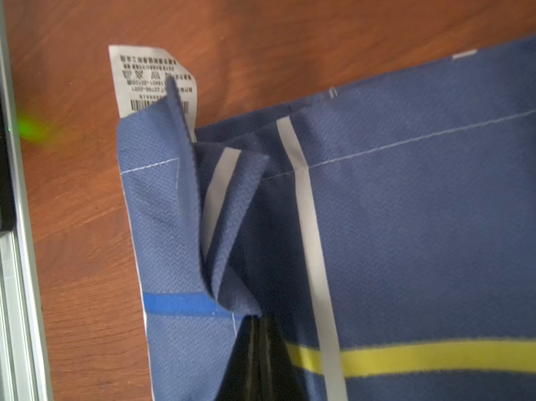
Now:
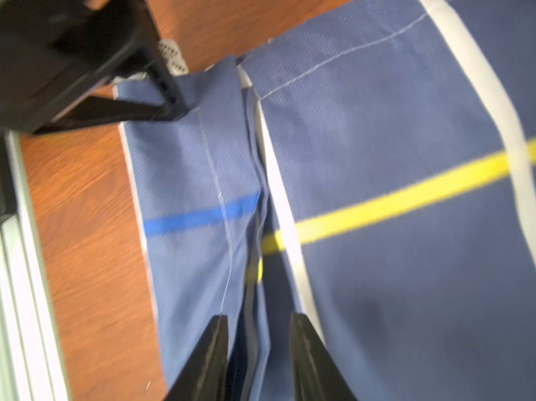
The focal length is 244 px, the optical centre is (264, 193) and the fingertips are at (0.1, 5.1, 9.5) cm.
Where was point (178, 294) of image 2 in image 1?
[179, 393]
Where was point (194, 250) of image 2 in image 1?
[196, 343]
